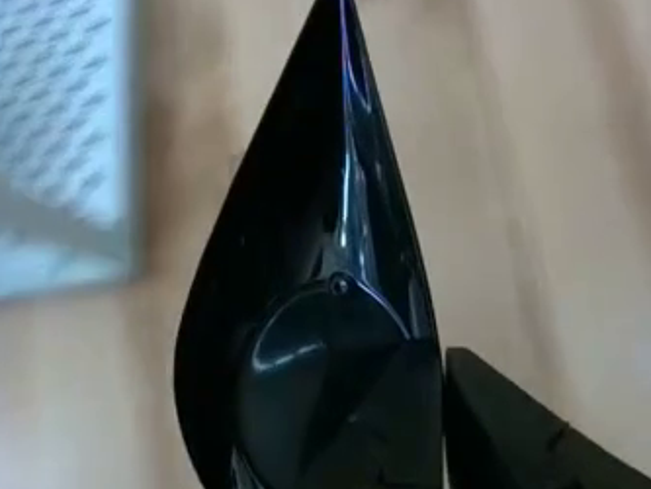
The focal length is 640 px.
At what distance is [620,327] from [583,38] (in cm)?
9.0

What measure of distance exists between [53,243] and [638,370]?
170 millimetres

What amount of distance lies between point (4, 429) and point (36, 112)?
0.382ft

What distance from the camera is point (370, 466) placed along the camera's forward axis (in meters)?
0.064

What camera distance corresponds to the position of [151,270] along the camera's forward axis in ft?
0.732

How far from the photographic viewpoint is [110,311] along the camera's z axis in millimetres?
225

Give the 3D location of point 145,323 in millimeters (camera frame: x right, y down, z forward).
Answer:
(-60, 27, 219)

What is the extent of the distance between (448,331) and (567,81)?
85 millimetres

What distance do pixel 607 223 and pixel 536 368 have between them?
4.7 centimetres

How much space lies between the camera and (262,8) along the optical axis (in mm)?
233

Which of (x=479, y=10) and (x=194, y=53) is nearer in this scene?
(x=479, y=10)

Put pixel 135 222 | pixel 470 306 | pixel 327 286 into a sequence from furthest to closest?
pixel 135 222 > pixel 470 306 > pixel 327 286

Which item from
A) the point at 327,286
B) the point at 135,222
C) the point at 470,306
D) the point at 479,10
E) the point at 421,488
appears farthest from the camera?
the point at 135,222

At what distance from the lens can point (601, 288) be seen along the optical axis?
17.3 cm

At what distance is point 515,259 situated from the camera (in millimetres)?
183

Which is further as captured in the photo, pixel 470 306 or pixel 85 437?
pixel 85 437

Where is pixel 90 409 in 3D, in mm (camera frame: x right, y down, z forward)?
(-78, 55, 219)

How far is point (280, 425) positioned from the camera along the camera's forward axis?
11.2 cm

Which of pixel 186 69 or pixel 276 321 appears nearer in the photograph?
pixel 276 321

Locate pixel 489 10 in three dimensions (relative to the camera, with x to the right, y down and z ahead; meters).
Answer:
(0.054, -0.076, 0.204)

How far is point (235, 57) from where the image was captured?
23.2 cm

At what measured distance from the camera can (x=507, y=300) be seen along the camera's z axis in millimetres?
181

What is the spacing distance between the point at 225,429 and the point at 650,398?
0.116m
